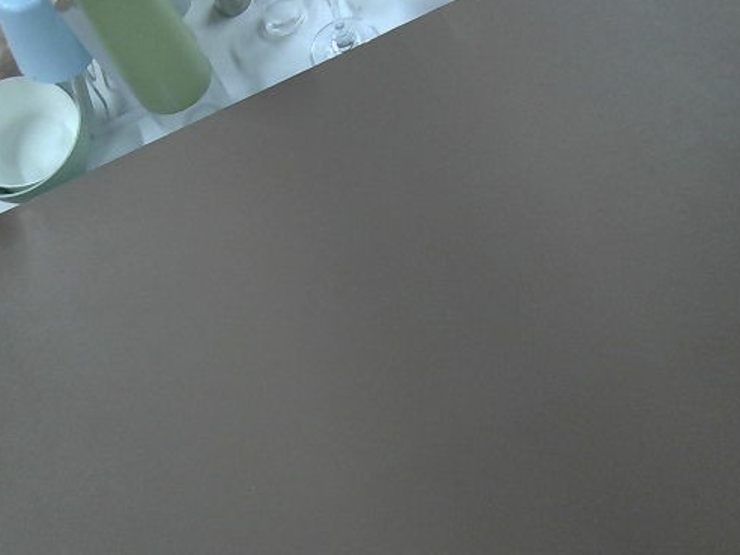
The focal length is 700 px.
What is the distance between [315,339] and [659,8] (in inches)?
14.01

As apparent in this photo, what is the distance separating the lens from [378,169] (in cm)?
53.5

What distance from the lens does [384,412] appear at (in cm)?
47.2

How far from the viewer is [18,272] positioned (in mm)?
559

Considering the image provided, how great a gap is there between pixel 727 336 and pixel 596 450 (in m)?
0.11

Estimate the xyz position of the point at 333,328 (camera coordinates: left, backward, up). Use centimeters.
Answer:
(2.6, -49.8, -3.7)

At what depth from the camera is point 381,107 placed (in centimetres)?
55.2

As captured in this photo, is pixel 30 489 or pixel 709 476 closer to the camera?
pixel 709 476

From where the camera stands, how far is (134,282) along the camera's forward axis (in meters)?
0.54

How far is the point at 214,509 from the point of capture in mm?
468

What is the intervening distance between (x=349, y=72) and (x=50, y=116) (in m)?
0.35

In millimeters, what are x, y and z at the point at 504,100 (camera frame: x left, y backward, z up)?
(-101, -535, 133)

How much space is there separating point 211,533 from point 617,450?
0.27 meters

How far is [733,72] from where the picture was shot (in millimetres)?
512

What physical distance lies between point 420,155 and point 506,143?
0.206 feet

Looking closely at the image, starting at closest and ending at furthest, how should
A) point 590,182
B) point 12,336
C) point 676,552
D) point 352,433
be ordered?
point 676,552, point 352,433, point 590,182, point 12,336

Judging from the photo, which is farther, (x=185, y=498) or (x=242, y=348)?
(x=242, y=348)

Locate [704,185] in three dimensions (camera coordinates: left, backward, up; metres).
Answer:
(-0.226, -0.488, 0.062)

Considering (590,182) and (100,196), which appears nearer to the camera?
(590,182)

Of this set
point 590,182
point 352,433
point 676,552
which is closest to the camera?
point 676,552

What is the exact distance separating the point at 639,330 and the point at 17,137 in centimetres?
63.2

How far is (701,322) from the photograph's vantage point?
0.46 metres

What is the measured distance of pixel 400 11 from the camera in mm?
750
